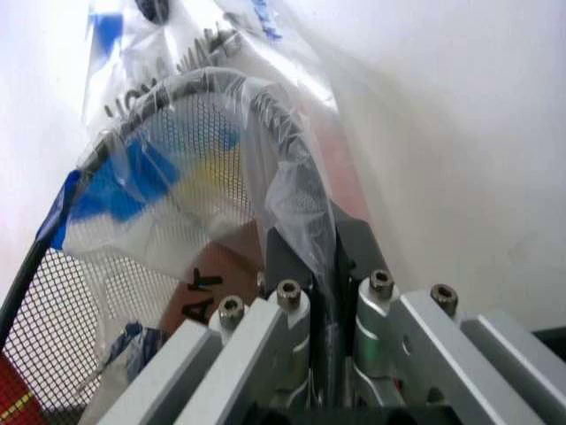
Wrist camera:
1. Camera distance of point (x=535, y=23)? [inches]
The camera is 11.2 in from point (x=535, y=23).
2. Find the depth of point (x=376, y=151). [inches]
Its depth is about 14.2 in.
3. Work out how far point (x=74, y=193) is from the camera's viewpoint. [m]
Somewhere near 0.186 m.
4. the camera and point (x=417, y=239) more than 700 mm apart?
no
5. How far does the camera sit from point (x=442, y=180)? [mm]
Point (x=442, y=180) sits about 352 mm away.
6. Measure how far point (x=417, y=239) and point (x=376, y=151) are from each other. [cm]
10.8 cm
